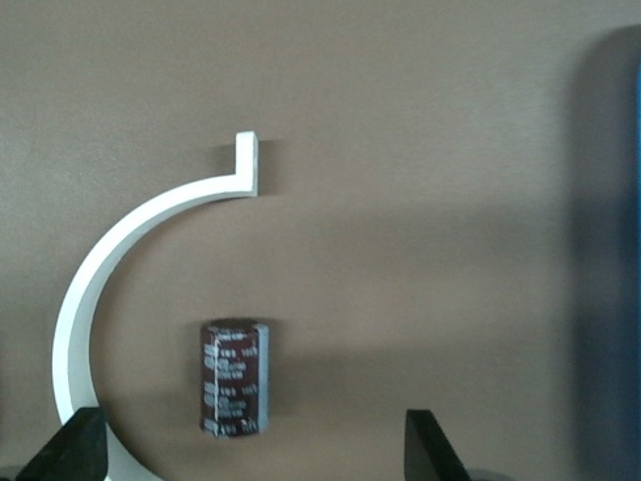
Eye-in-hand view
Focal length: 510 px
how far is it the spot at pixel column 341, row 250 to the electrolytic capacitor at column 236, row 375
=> I'd say 0.074 m.
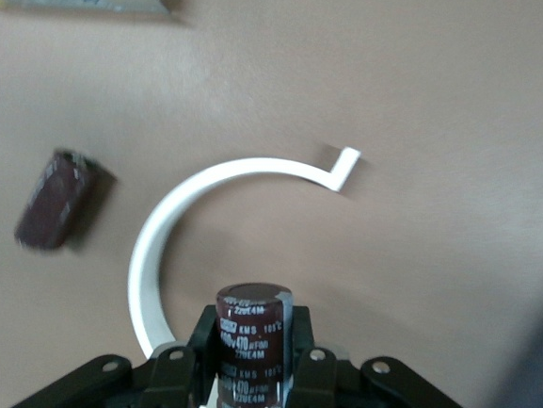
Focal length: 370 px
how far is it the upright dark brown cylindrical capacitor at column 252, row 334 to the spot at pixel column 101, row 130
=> I'd say 0.182 m.
